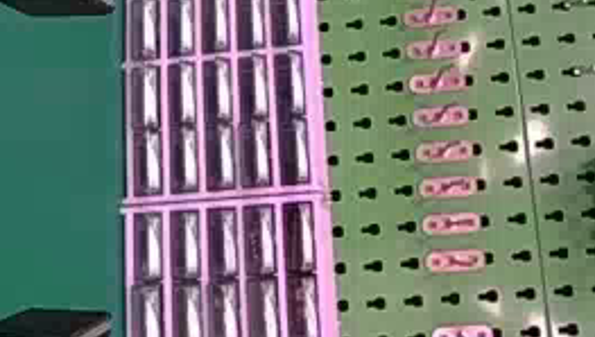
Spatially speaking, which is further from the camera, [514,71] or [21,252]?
[514,71]

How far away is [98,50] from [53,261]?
9.15 inches

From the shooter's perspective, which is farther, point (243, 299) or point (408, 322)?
point (408, 322)

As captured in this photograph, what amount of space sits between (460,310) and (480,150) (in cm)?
22.0

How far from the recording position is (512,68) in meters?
0.665

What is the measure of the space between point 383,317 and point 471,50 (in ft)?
1.287

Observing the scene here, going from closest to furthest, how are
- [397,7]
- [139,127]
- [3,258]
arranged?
[3,258]
[139,127]
[397,7]

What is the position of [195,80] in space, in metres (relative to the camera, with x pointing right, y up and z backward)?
(-0.116, 0.102, -0.571)

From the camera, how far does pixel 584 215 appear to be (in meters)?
0.630

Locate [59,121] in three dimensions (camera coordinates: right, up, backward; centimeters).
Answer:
(-22.0, 4.4, -47.0)

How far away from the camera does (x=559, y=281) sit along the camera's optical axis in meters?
0.621

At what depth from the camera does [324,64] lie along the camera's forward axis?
2.335ft

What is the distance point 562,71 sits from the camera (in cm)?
65.5

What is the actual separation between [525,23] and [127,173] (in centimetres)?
56.9

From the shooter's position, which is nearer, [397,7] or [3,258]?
[3,258]

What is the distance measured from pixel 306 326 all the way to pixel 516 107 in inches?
16.30

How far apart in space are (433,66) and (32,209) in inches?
20.47

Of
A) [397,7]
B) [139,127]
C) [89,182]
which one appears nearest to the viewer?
[89,182]

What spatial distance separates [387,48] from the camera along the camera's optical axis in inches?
27.39

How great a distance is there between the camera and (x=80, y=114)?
1.650ft

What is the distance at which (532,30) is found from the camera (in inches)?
26.30

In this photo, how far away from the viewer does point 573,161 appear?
0.638 meters

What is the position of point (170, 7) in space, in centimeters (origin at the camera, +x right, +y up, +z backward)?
(-14.8, 18.9, -58.4)
